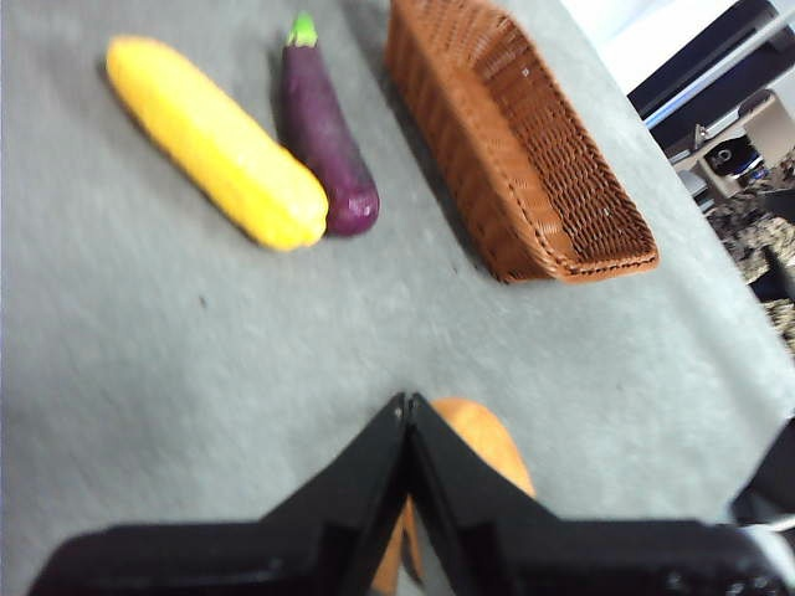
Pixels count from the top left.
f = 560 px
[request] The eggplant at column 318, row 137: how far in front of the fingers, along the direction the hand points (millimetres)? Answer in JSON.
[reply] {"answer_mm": 224}
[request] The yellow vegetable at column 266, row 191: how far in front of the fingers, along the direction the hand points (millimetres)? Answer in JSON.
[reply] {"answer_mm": 163}
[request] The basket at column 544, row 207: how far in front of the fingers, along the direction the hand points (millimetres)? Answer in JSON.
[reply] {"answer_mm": 399}
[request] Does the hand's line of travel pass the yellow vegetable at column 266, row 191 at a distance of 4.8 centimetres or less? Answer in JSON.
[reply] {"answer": false}
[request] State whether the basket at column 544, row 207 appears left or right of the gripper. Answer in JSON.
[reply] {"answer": "right"}
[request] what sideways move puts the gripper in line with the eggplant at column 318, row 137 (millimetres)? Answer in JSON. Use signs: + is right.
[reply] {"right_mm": -51}
